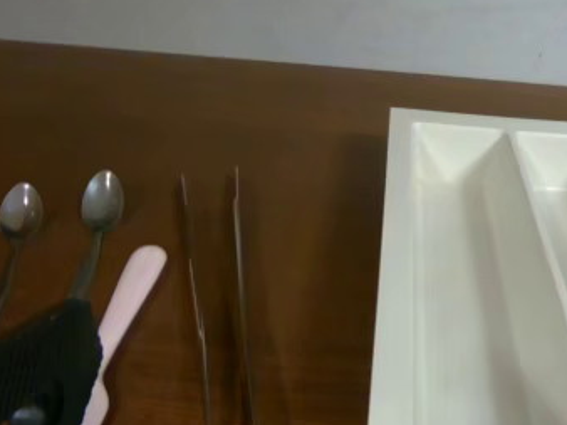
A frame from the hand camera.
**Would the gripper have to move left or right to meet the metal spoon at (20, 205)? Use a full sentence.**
Measured against the claw, the metal spoon at (20, 205) lies left.

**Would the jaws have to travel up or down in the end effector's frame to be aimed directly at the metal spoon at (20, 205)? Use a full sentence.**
In the gripper's frame, the vertical direction toward the metal spoon at (20, 205) is down.

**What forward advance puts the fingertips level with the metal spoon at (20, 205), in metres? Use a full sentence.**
Measured along the approach axis, the fingertips are short of the metal spoon at (20, 205) by 0.23 metres.

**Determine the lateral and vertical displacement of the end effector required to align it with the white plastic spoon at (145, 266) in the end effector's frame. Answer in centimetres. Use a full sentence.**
To center the white plastic spoon at (145, 266) on the tool axis, the gripper moves 13 centimetres left and 15 centimetres down.

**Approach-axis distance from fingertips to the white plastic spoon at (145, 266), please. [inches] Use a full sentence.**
The along-axis distance from the fingertips to the white plastic spoon at (145, 266) works out to 8 inches.

